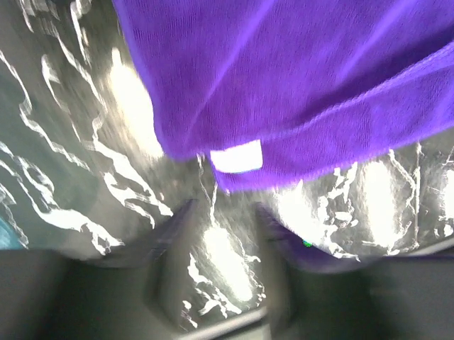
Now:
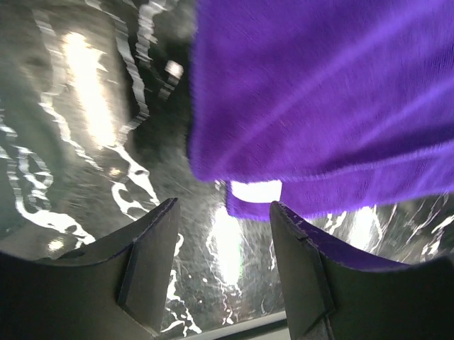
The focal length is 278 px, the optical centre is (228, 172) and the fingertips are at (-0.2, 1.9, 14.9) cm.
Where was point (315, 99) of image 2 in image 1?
[262, 46]
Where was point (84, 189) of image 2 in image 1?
[82, 188]
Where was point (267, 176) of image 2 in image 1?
[242, 139]
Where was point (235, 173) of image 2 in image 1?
[207, 143]
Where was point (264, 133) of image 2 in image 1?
[221, 97]
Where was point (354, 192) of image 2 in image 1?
[355, 139]
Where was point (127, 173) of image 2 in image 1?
[112, 167]
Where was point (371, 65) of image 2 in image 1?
out of view
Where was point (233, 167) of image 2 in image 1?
[203, 137]
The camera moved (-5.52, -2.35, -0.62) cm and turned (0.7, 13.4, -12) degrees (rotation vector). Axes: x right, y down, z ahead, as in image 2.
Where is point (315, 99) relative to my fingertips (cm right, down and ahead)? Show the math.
Match in image 1: (262, 46)
Lens distortion: small
Corrected for the turn = (262, 46) rotated by (-0.7, -13.4, 12) degrees = (222, 54)
Shift in x = 222 − 315 = -93 px
Pixels from centre = 222 − 228 = -6 px
Depth = (focal length × move right − pixels from centre × move ahead) ÷ shift = (278 × (-5.52) − (-6) × (-0.62)) ÷ (-93) = (-1534.56 − 3.72) ÷ (-93) = -1538.28 ÷ (-93) = 16.5 cm
Right of the camera = (x − centre x) × depth ÷ focal length = (315 − 228) × 16.5 ÷ 278 = 5.2 cm
Down from the camera = (y − centre y) × depth ÷ focal length = (99 − 172) × 16.5 ÷ 278 = -4.3 cm
From the fingertips = (right, down, depth) − fingertips = (5.2, -4.3, 16.5) − (-0.2, 1.9, 14.9) = (5.4, -6.2, 1.6) cm
Would closing now pinch that exact spot? no
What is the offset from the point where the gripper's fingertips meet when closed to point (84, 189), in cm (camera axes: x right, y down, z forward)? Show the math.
Match in image 1: (82, 188)
Lens distortion: small
Corrected for the turn = (82, 188) rotated by (-0.7, -13.4, 12) degrees = (-15, 151)
Shift in x = -15 − 84 = -99 px
Pixels from centre = -15 − 228 = -243 px
Depth = (focal length × move right − pixels from centre × move ahead) ÷ shift = (278 × (-5.52) − (-243) × (-0.62)) ÷ (-99) = (-1534.56 − 150.66) ÷ (-99) = -1685.22 ÷ (-99) = 17.0 cm
Right of the camera = (x − centre x) × depth ÷ focal length = (84 − 228) × 17.0 ÷ 278 = -8.8 cm
Down from the camera = (y − centre y) × depth ÷ focal length = (189 − 172) × 17.0 ÷ 278 = 1.0 cm
From the fingertips = (right, down, depth) − fingertips = (-8.8, 1.0, 17.0) − (-0.2, 1.9, 14.9) = (-8.6, -0.9, 2.1) cm
Would closing now pinch that exact spot? no
